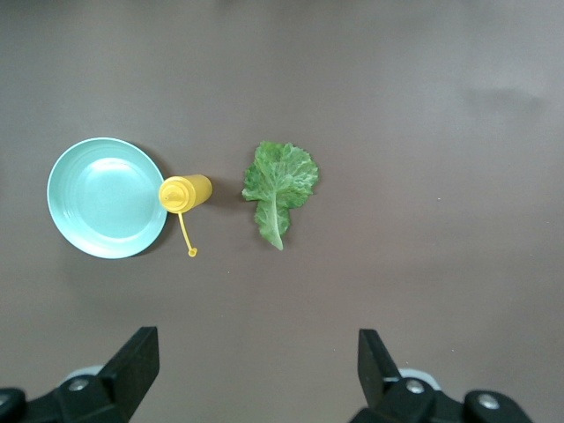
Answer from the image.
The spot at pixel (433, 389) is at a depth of 0.102 metres.
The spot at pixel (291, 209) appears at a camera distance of 0.581 metres.
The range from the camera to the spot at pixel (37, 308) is 0.610 metres.
